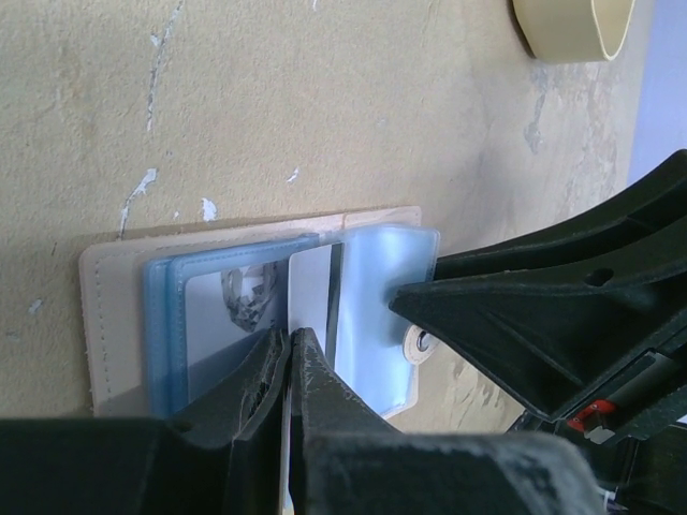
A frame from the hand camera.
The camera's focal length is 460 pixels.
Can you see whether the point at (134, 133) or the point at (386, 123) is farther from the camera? point at (386, 123)
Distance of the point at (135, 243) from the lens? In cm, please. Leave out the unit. 12.1
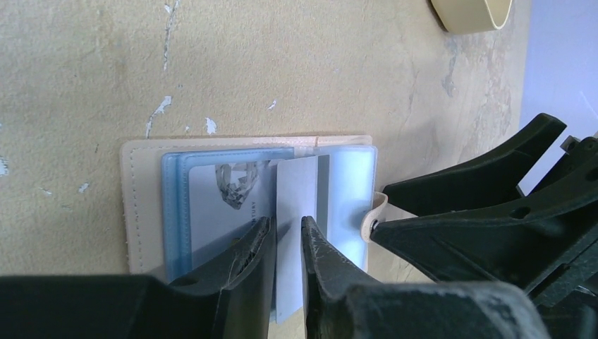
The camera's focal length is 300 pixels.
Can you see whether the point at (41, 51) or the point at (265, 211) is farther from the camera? point at (265, 211)
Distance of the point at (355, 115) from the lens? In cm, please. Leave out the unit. 20.7
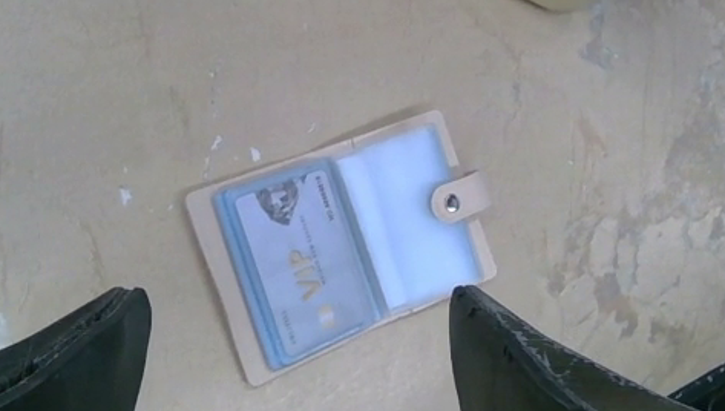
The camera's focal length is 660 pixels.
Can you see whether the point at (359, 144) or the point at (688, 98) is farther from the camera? point at (688, 98)
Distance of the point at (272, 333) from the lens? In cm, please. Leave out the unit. 33.6
